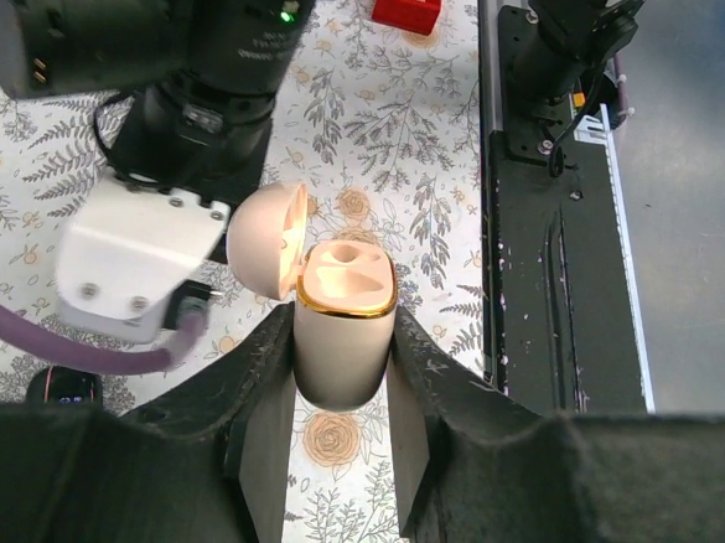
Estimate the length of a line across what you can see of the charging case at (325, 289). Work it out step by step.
Real size ~ 5.1 cm
Edges: (266, 186), (379, 384)
Size in pixels = sqrt((379 - 266)**2 + (384 - 186)**2) = 228 px
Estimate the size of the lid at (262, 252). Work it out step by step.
Real size ~ 2.5 cm
Edges: (257, 293), (272, 184)
Size in pixels = sqrt((272 - 257)**2 + (293 - 184)**2) = 110 px
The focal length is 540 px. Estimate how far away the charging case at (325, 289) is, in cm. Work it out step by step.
Depth = focal length * real size / size in pixels = 540 * 5.1 / 228 = 12.1 cm
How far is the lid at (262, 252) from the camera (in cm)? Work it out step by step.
Depth = focal length * real size / size in pixels = 540 * 2.5 / 110 = 12.3 cm
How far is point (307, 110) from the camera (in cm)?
48.5
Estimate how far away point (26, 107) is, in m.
0.433
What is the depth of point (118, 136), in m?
0.254
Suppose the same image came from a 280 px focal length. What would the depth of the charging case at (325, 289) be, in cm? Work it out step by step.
Depth = focal length * real size / size in pixels = 280 * 5.1 / 228 = 6.3 cm
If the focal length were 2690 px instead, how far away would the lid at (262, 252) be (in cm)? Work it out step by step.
Depth = focal length * real size / size in pixels = 2690 * 2.5 / 110 = 61.1 cm
